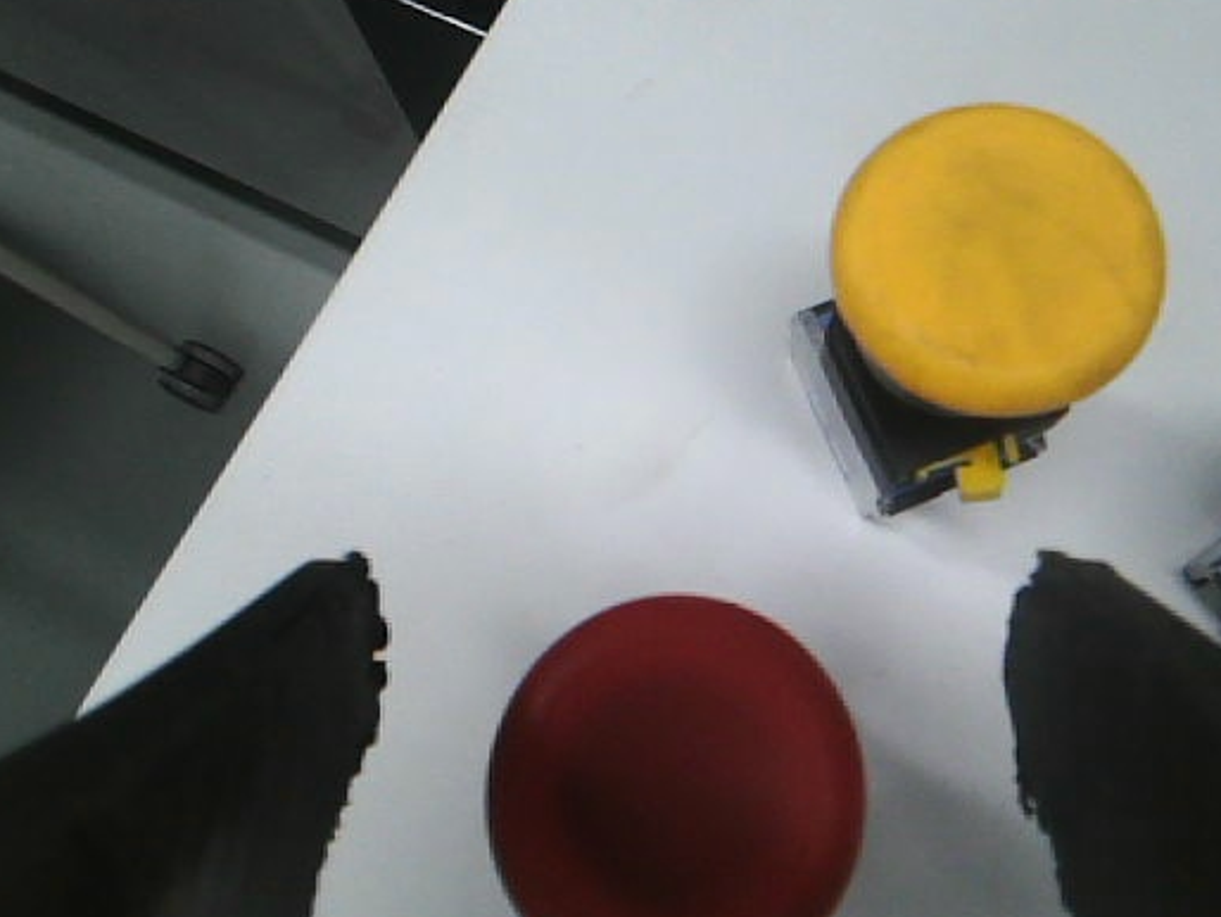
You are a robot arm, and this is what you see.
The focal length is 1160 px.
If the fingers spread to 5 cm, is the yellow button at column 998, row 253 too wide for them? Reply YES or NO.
NO.

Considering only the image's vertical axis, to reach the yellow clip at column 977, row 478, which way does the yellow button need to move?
Down.

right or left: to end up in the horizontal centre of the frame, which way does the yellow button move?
Left.

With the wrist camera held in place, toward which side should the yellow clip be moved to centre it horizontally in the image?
Left.

